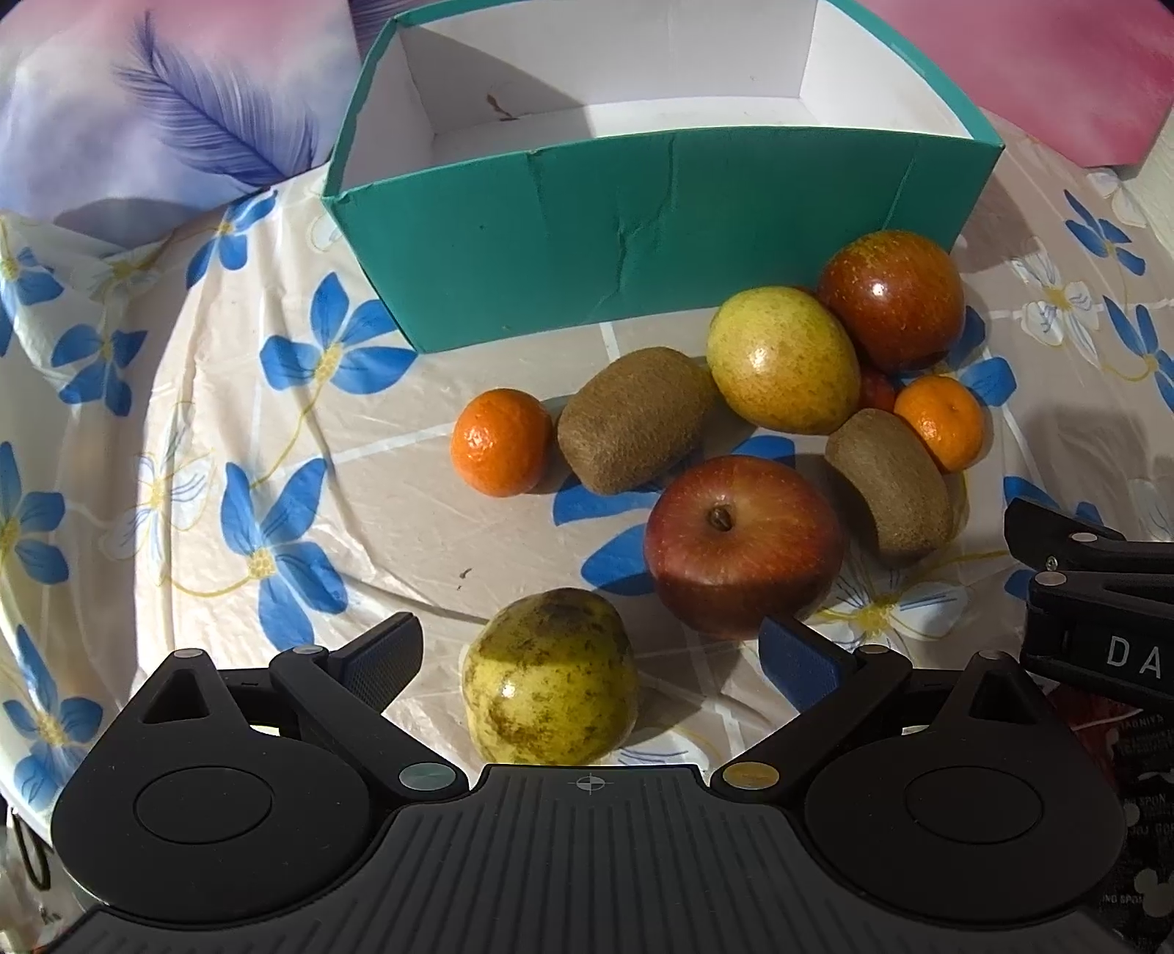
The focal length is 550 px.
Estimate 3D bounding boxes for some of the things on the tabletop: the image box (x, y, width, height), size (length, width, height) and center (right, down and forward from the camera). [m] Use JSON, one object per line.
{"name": "brown kiwi", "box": [825, 409, 128, 158], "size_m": [0.061, 0.041, 0.033], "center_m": [0.121, 0.007, 0.203]}
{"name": "yellow green fruit", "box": [707, 286, 154, 148], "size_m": [0.063, 0.047, 0.055], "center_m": [0.079, -0.041, 0.213]}
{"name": "orange tangerine", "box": [450, 388, 103, 110], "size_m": [0.038, 0.034, 0.043], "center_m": [-0.031, -0.009, 0.218]}

